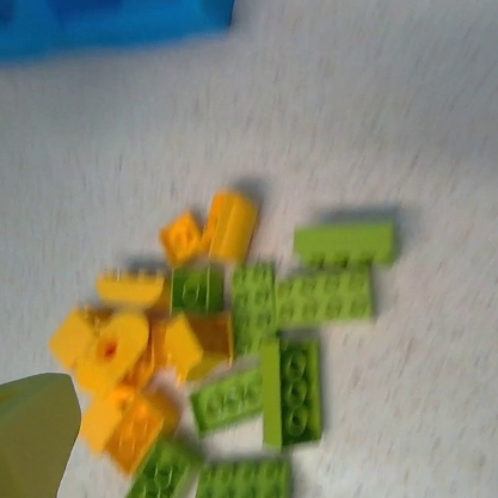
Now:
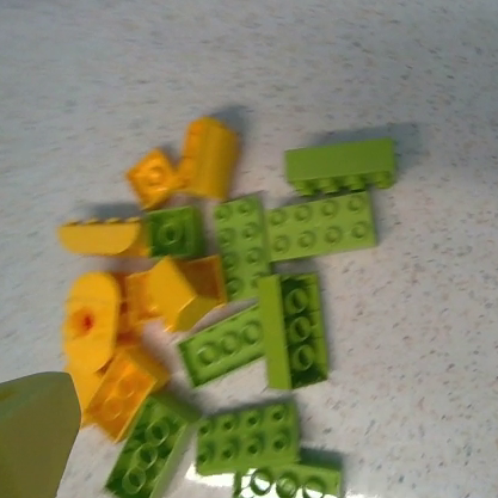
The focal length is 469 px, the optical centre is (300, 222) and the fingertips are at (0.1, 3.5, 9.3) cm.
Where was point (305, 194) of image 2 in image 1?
[313, 264]
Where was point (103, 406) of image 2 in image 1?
[119, 443]
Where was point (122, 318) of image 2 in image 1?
[142, 361]
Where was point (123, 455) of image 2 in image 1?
[133, 489]
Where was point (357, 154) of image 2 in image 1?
[359, 235]
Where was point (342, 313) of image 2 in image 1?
[338, 381]
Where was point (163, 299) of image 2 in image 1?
[177, 351]
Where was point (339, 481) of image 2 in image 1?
out of view
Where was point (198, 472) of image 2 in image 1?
out of view
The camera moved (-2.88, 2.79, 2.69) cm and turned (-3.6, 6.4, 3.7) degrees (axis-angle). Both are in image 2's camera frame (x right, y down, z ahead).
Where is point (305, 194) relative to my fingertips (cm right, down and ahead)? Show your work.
In image 1: (313, 264)
Lens distortion: small
With the camera's turn undone = (313, 264) rotated by (3.6, -6.4, -3.7) degrees = (262, 235)
Shift in x = 262 - 305 = -43 px
Pixels from centre = 262 - 300 = -38 px
Depth = (focal length * move right - pixels from centre * move ahead) / shift = (469 * (-2.88) - (-38) * 2.69) / (-43) = (-1350.72 - (-102.22)) / (-43) = -1248.5 / (-43) = 29.0 cm
Right of the camera = (x - centre x) * depth / focal length = (305 - 300) * 29.0 / 469 = 0.3 cm
Down from the camera = (y - centre y) * depth / focal length = (194 - 222) * 29.0 / 469 = -1.7 cm
Offset = (right, down, depth) - fingertips = (0.3, -1.7, 29.0) - (0.1, 3.5, 9.3) = (0.2, -5.2, 19.7) cm
Between the fingers? no
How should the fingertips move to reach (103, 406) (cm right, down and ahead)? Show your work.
In image 1: (119, 443)
Lens distortion: small
With the camera's turn undone = (119, 443) rotated by (3.6, -6.4, -3.7) degrees = (77, 431)
Shift in x = 77 - 103 = -26 px
Pixels from centre = 77 - 300 = -223 px
Depth = (focal length * move right - pixels from centre * move ahead) / shift = (469 * (-2.88) - (-223) * 2.69) / (-26) = (-1350.72 - (-599.87)) / (-26) = -750.85 / (-26) = 28.9 cm
Right of the camera ≈ -12.2 cm
Down from the camera ≈ 11.5 cm
Offset = (right, down, depth) - fingertips = (-12.2, 11.5, 28.9) - (0.1, 3.5, 9.3) = (-12.3, 8.0, 19.6) cm
Between the fingers? no
